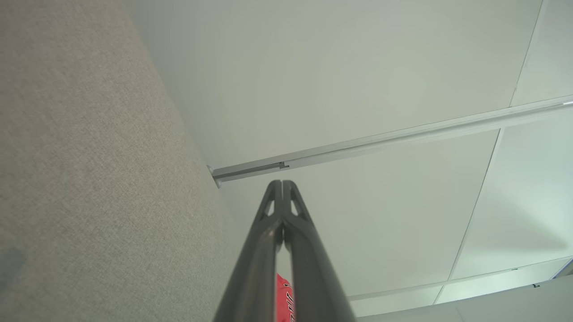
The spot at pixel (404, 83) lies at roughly 65.6 cm from the camera.
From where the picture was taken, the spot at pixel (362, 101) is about 68.1 cm away.
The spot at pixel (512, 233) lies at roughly 112.1 cm from the camera.
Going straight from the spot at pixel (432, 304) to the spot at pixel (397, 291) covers 33.7 cm.
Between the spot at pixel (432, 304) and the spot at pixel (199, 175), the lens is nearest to the spot at pixel (199, 175).
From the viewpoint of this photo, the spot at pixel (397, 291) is 133.2 cm away.
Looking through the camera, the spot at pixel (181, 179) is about 32.0 cm away.
